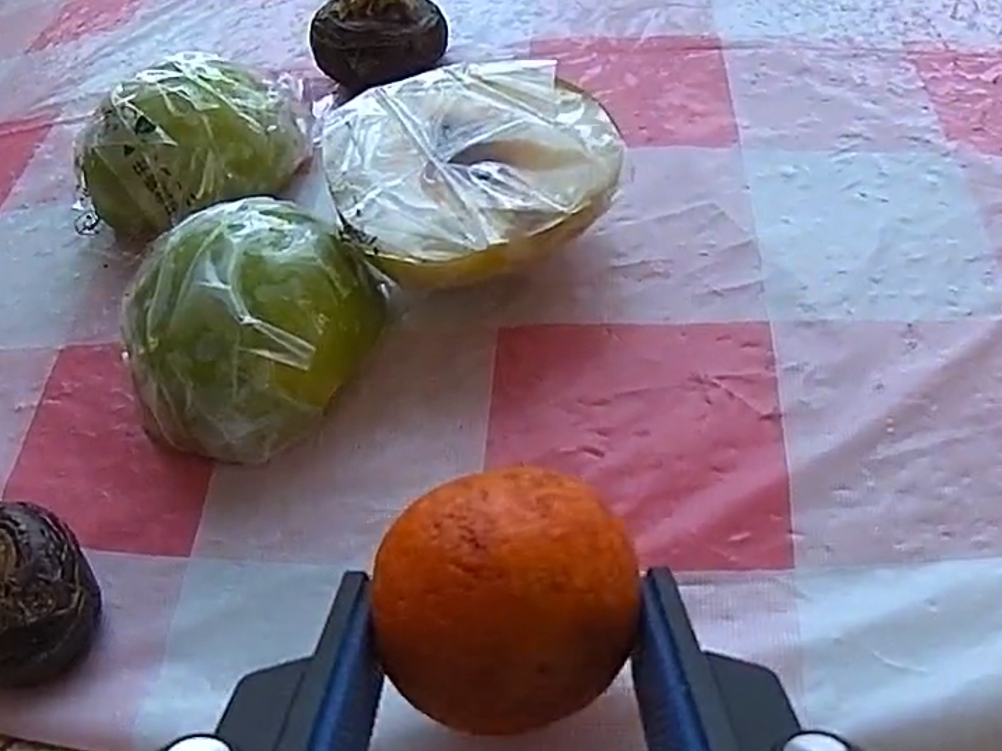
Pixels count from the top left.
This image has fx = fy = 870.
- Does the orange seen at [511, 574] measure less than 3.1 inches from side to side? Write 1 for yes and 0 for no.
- 1
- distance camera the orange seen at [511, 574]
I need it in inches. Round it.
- 4 inches
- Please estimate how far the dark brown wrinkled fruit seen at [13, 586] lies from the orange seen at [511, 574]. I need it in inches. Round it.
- 4 inches
